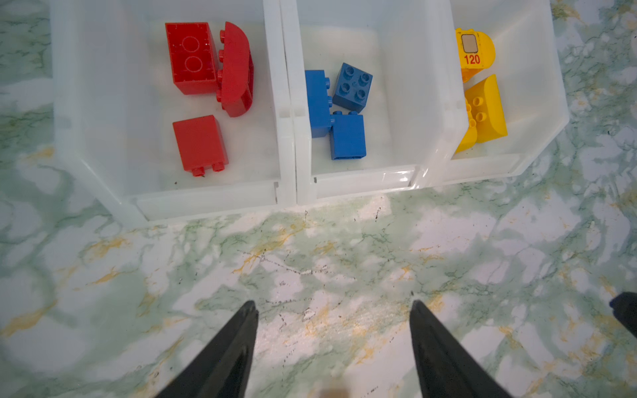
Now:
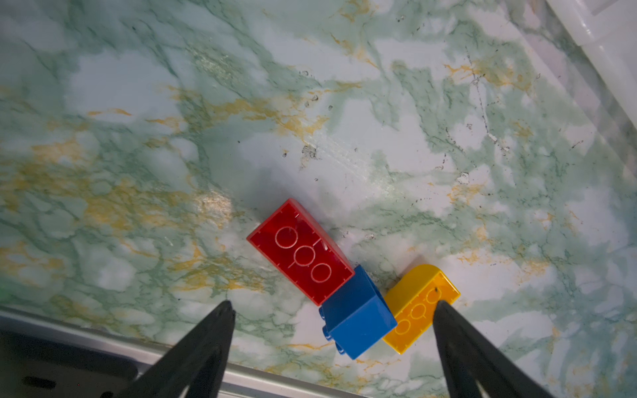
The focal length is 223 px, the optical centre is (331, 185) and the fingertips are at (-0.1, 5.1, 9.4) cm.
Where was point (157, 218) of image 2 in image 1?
out of view
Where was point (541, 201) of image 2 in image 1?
[387, 266]
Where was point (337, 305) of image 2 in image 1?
out of view
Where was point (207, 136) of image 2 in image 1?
out of view
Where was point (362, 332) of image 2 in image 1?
out of view
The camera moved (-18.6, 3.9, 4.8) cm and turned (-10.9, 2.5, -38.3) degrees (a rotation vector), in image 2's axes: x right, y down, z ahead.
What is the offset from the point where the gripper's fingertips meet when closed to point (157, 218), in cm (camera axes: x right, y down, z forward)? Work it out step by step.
Match in image 1: out of view, so can't triangulate
Depth ≈ 13.3 cm
Right of the camera ≈ -10.5 cm
Down from the camera ≈ 1.8 cm
Offset = (right, down, depth) − fingertips = (-10.5, 1.8, 13.3) − (-0.1, 5.1, 9.4) = (-10.4, -3.3, 3.9) cm
If I closed now, would that point be between the fingertips? no
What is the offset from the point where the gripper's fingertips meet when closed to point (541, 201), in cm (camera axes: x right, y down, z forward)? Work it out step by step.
Match in image 1: (387, 266)
Lens distortion: small
With the camera's turn undone = (387, 266) rotated by (10.9, -2.5, 38.3) degrees = (329, 236)
Parallax in x = 329 − 541 = -212 px
Pixels from centre = 329 − 331 = -2 px
Depth = (focal length × move right − pixels from centre × move ahead) ÷ parallax = (223 × (-18.6) − (-2) × 4.8) ÷ (-212) = (-4147.8 − (-9.6)) ÷ (-212) = -4138.2 ÷ (-212) = 19.5 cm
Right of the camera = (x − centre x) × depth ÷ focal length = (541 − 331) × 19.5 ÷ 223 = 18.4 cm
Down from the camera = (y − centre y) × depth ÷ focal length = (201 − 185) × 19.5 ÷ 223 = 1.4 cm
Offset = (right, down, depth) − fingertips = (18.4, 1.4, 19.5) − (-0.1, 5.1, 9.4) = (18.5, -3.7, 10.1) cm
If I closed now, would that point be between the fingertips? no
